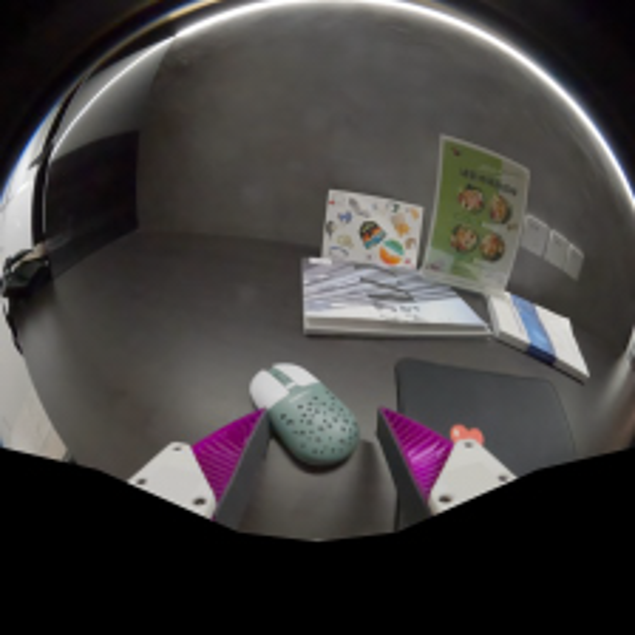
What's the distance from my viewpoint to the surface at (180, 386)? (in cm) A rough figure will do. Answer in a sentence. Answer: The surface at (180, 386) has a depth from the camera of 21 centimeters.
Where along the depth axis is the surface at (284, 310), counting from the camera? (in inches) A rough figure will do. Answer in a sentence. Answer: The distance from the camera to the surface at (284, 310) is 14 inches.
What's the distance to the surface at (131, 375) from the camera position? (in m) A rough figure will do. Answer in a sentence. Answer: The surface at (131, 375) is at a depth of 0.20 meters.
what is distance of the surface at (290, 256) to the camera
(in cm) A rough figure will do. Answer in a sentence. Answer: The z-distance from the camera to the surface at (290, 256) is 52 centimeters.
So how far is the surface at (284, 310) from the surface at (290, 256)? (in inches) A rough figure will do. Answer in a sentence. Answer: Taking depth into account, the surface at (284, 310) and the surface at (290, 256) are 8 inches apart.
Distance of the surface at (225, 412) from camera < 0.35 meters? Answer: Yes
